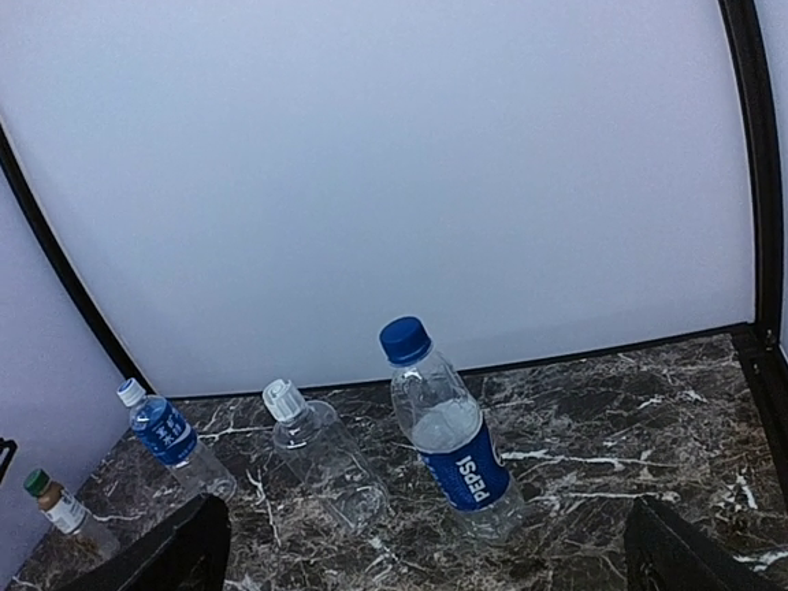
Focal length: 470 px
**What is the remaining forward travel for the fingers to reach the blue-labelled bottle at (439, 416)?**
Around 7.2 in forward.

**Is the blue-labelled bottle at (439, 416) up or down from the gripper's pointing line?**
Move the gripper down.

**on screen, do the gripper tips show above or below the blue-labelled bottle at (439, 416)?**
In the 2D image, the gripper tips are below the blue-labelled bottle at (439, 416).

